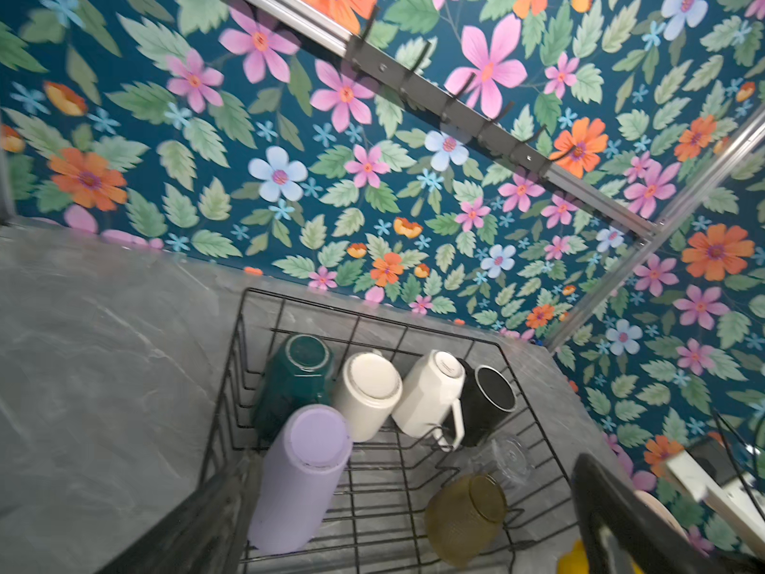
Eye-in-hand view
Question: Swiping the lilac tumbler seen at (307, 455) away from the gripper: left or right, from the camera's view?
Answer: Left.

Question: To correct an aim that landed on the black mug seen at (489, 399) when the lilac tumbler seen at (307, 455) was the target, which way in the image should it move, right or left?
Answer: Left.

